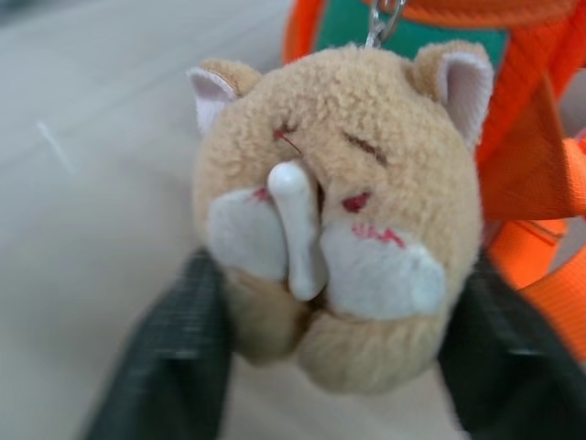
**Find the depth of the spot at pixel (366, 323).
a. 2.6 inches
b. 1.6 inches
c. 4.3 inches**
a.

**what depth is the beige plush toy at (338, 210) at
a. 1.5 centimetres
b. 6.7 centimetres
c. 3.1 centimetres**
b.

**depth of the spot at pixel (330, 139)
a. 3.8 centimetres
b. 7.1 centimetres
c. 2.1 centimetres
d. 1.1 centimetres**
b.

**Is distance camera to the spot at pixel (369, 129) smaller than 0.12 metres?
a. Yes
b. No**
a.

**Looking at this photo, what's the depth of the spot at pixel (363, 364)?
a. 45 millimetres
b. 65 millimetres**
b.

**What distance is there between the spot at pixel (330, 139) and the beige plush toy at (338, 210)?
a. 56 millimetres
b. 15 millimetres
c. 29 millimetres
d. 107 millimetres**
b.

